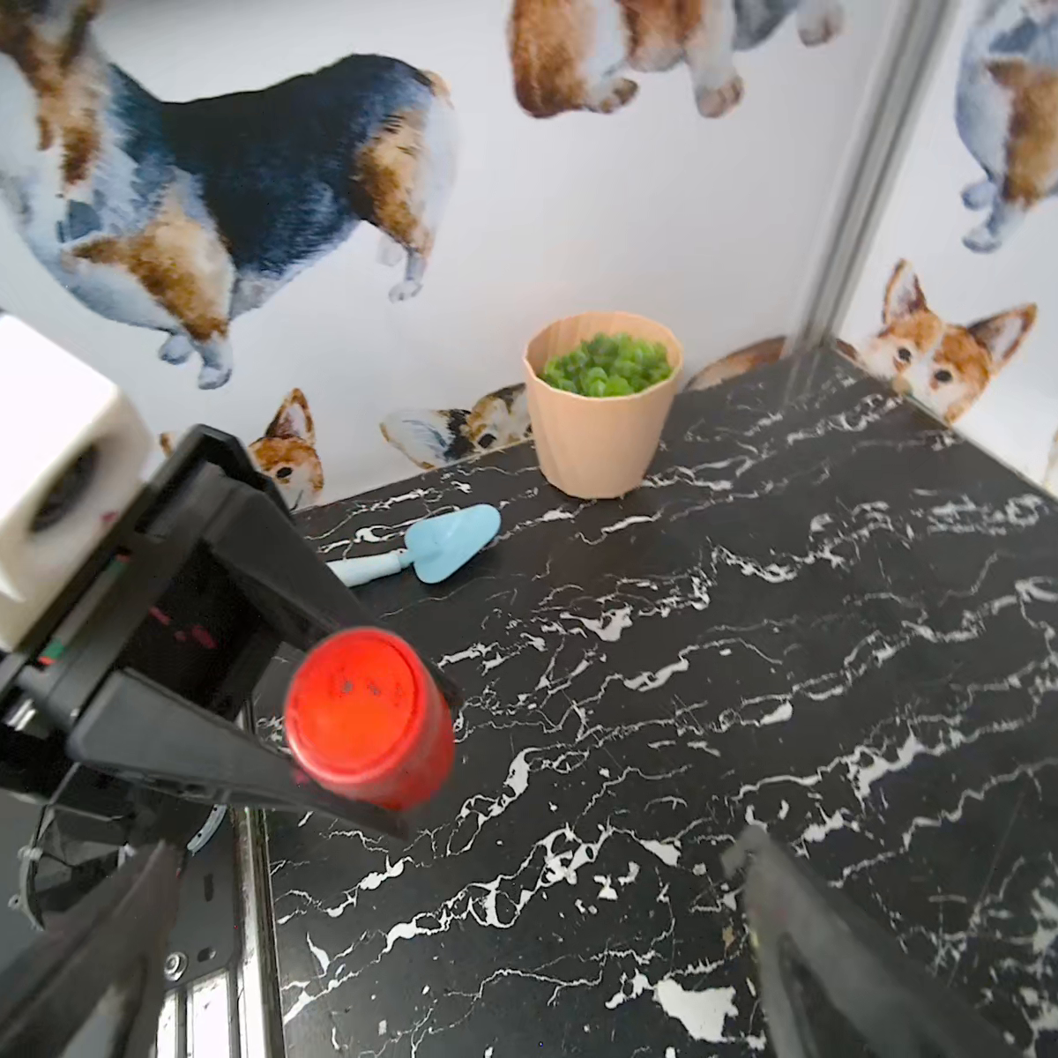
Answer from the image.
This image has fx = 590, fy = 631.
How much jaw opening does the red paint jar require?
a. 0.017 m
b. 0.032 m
b
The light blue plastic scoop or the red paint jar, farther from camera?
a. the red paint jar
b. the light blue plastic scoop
b
